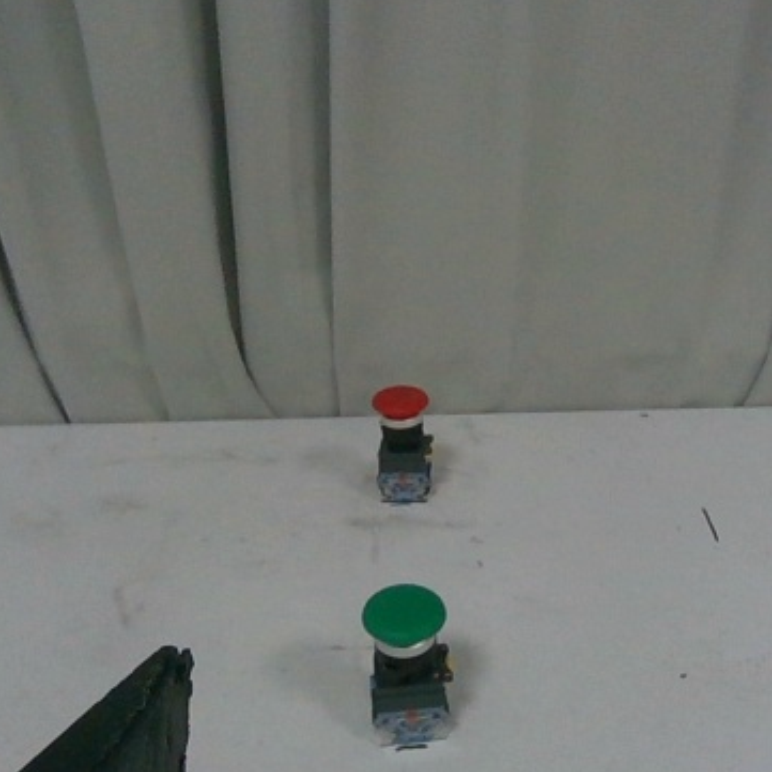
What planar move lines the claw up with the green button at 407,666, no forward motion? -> left: 2.1 cm and down: 20.2 cm
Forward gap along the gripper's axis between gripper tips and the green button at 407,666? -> ~20.9 cm
